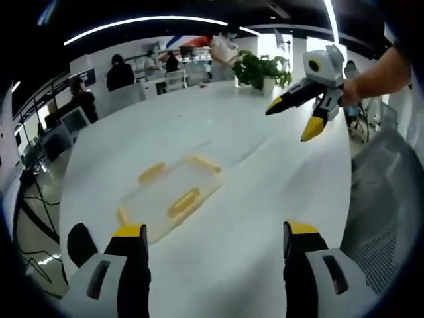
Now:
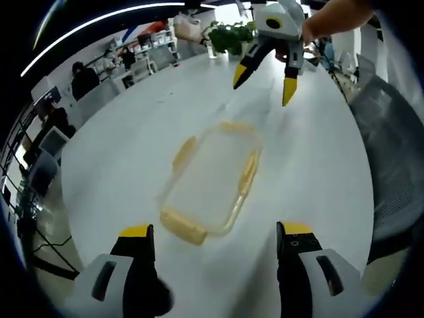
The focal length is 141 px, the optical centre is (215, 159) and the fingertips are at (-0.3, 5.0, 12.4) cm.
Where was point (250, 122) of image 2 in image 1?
[225, 162]
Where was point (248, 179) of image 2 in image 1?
[182, 211]
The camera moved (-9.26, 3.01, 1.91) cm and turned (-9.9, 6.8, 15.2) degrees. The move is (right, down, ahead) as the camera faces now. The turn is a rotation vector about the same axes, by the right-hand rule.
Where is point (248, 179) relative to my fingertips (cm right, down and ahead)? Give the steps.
Match in image 1: (182, 211)
Lens distortion: small
With the camera's turn undone = (182, 211) rotated by (9.9, -6.8, -15.2) degrees = (178, 195)
Parallax in x = 178 - 248 = -70 px
Pixels from centre = 178 - 215 = -37 px
Depth = (focal length * move right - pixels from centre * move ahead) / parallax = (141 * (-9.26) - (-37) * 1.91) / (-70) = (-1305.66 - (-70.67)) / (-70) = -1234.99 / (-70) = 17.6 cm
Right of the camera = (x - centre x) * depth / focal length = (248 - 215) * 17.6 / 141 = 4.1 cm
Down from the camera = (y - centre y) * depth / focal length = (179 - 159) * 17.6 / 141 = 2.5 cm
From the fingertips = (right, down, depth) - fingertips = (4.1, 2.5, 17.6) - (-0.3, 5.0, 12.4) = (4.4, -2.5, 5.2) cm
Between the fingers? no
